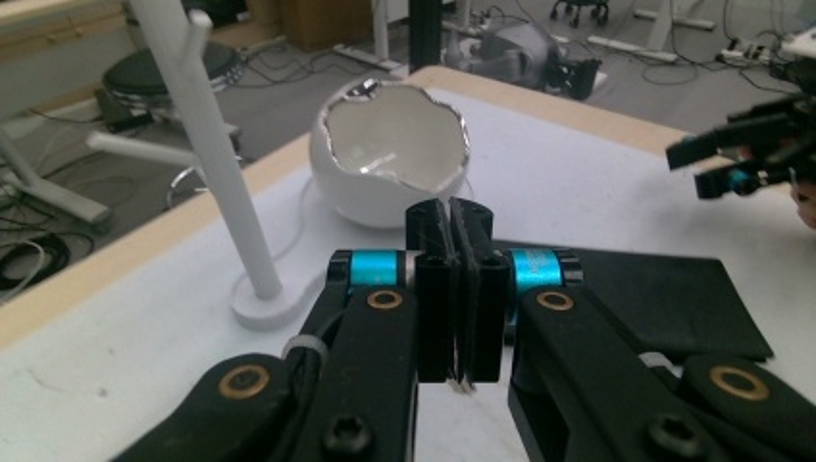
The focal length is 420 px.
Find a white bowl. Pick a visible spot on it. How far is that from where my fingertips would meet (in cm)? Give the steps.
Where the fingertips would meet: pixel (443, 258), depth ≈ 11.4 cm
White bowl: pixel (389, 145), depth ≈ 38.9 cm
Ahead = object depth − fingertip depth = 38.9 − 11.4 = 27.5 cm
Right of the fingertips ≈ -2.7 cm
Down from the fingertips ≈ -8.7 cm
Total distance = √(ahead² + right² + down²) = √(27.5² + (-2.7)² + (-8.7)²) = 29.0 cm
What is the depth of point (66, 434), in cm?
25.7
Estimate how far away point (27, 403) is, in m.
0.272
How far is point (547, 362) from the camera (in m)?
0.064
